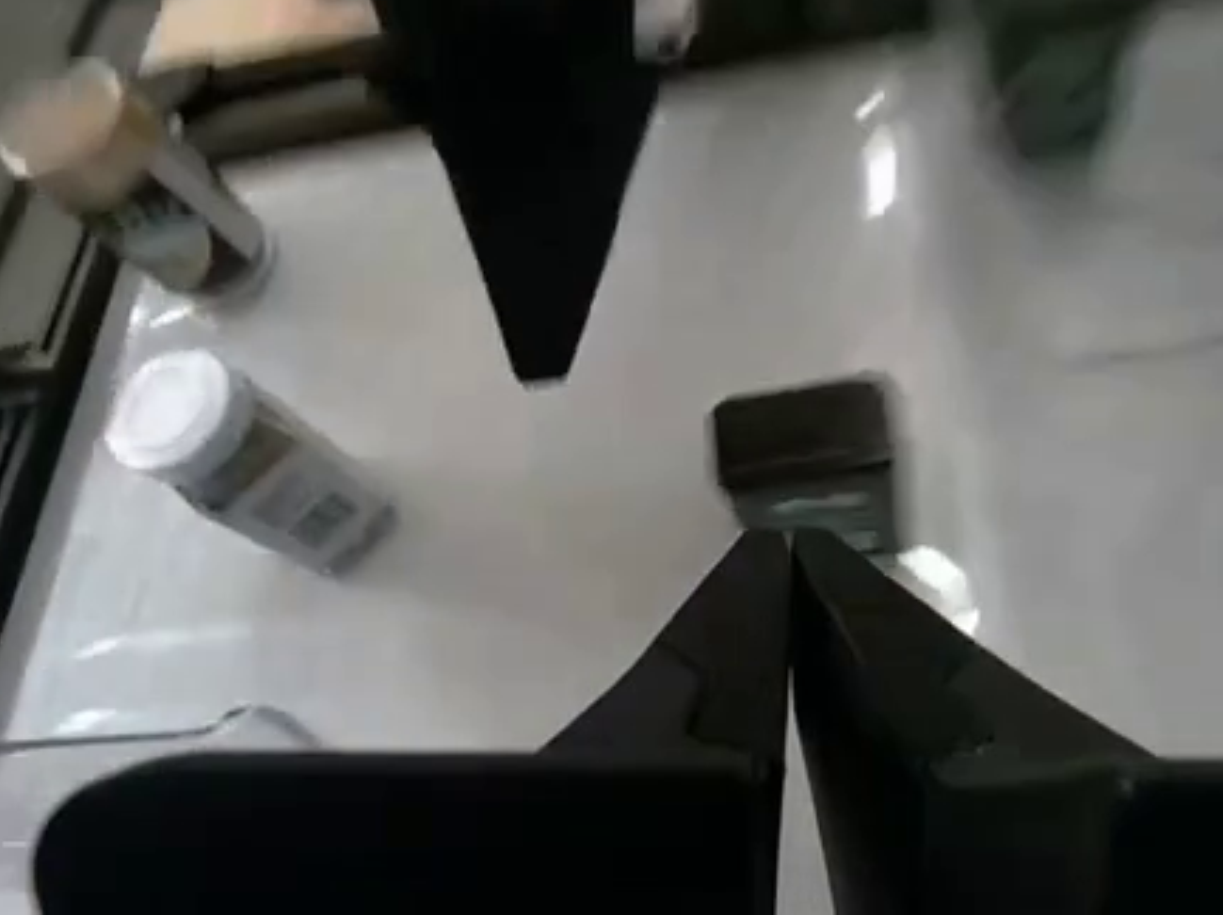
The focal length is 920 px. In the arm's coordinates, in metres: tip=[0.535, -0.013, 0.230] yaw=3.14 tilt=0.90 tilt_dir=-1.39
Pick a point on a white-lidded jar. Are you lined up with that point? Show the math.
White-lidded jar: pixel (204, 433)
Going straight down, the gripper lands at: (897, 813)
Offset right in the image ≈ -0.208 m
Offset up in the image ≈ 0.109 m
Image right, in the arm's axes = (cos(yaw), sin(yaw)) = (cos(3.14), sin(3.14)) = (-1.000, 0.002)
Image up, in the arm's axes = (-sin(yaw), cos(yaw)) = (-0.002, -1.000)
Move = offset right * image right + offset up * image up = -0.208 * (-1.000, 0.002) + 0.109 * (-0.002, -1.000) = (0.208, -0.109) m
Target = tip + move = (0.535, -0.013) + (0.208, -0.109) = (0.743, -0.122) m
Length of the move = sqrt(0.208^2 + (-0.109)^2) = 0.235 m
Lined up (within 0.02 m)? 0.235 >= 0.02, so no
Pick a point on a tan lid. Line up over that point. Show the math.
Tan lid: pixel (77, 134)
Going straight down, the gripper lands at: (897, 813)
Offset right in the image ≈ -0.306 m
Offset up in the image ≈ 0.257 m
Image right, in the arm's axes = (cos(yaw), sin(yaw)) = (cos(3.14), sin(3.14)) = (-1.000, 0.002)
Image up, in the arm's axes = (-sin(yaw), cos(yaw)) = (-0.002, -1.000)
Move = offset right * image right + offset up * image up = -0.306 * (-1.000, 0.002) + 0.257 * (-0.002, -1.000) = (0.305, -0.258) m
Target = tip + move = (0.535, -0.013) + (0.305, -0.258) = (0.840, -0.271) m
Length of the move = sqrt(0.305^2 + (-0.258)^2) = 0.399 m
Lined up to begin with (within 0.02 m)? 0.399 >= 0.02, so no
